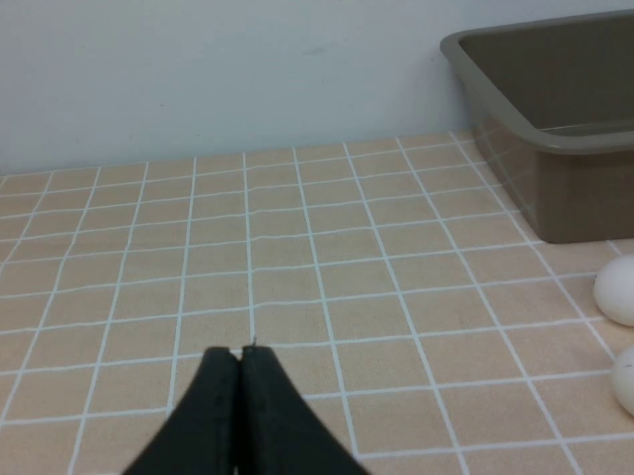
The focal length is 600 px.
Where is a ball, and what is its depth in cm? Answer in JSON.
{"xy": [623, 278], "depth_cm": 32.3}
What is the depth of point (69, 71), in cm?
56.6
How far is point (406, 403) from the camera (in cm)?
31.5
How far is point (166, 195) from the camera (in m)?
0.537
